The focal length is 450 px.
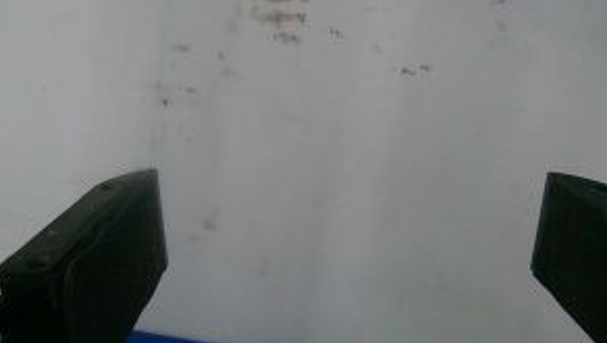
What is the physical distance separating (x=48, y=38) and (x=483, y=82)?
24.6cm

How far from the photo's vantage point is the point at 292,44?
0.248 metres

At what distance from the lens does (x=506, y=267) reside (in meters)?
0.265

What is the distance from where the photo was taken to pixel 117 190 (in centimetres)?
8.3

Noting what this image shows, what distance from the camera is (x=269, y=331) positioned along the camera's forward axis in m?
0.280

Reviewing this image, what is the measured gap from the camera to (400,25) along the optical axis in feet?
0.800

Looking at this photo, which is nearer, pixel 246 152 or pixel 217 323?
pixel 246 152

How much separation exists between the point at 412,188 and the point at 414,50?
0.252ft

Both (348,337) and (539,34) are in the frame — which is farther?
(348,337)

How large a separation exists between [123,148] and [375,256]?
16.1cm

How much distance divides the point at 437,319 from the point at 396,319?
0.082 ft

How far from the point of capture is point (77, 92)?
0.852ft

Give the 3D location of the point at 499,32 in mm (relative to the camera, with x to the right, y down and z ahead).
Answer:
(106, -75, 242)

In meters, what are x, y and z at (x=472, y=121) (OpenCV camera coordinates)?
(0.095, -0.028, 0.251)

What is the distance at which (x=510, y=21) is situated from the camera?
0.241 meters

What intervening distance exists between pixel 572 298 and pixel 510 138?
187 millimetres

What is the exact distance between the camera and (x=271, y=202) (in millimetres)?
265

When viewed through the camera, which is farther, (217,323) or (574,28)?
(217,323)

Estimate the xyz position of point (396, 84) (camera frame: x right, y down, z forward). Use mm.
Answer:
(51, -48, 249)

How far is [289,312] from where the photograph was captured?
0.277m

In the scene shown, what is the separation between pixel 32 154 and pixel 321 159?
172 mm
